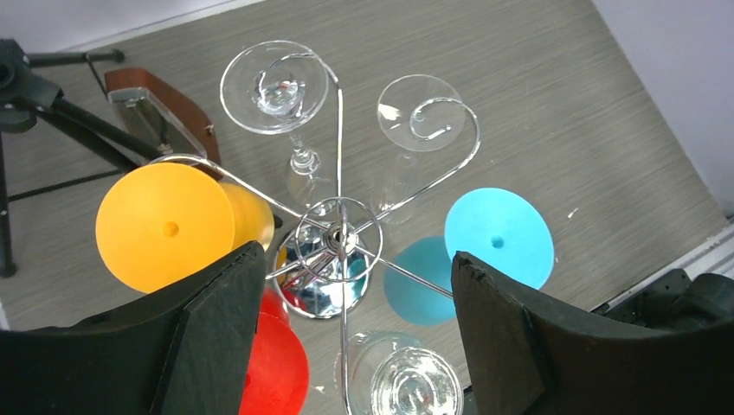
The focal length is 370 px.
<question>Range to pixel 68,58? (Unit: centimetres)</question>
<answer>39.7 centimetres.</answer>
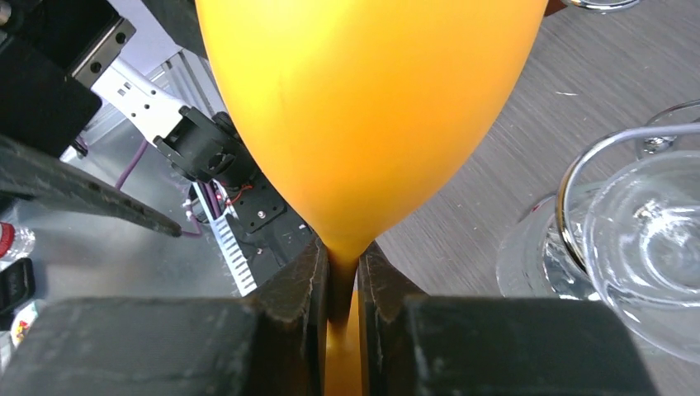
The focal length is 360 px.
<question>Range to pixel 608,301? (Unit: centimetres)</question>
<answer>9.8 centimetres.</answer>
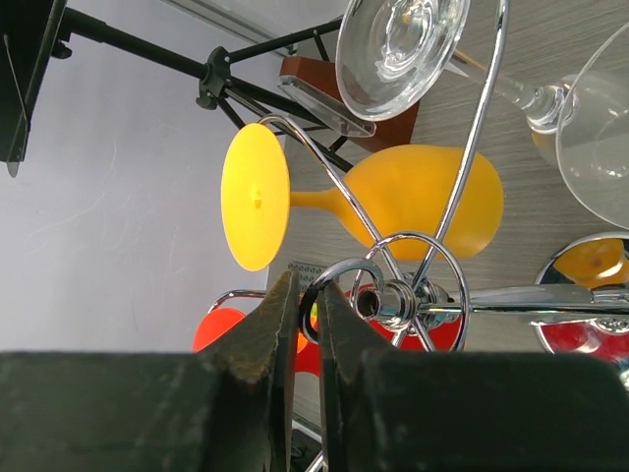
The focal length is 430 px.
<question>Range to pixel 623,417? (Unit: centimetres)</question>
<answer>3.1 centimetres.</answer>
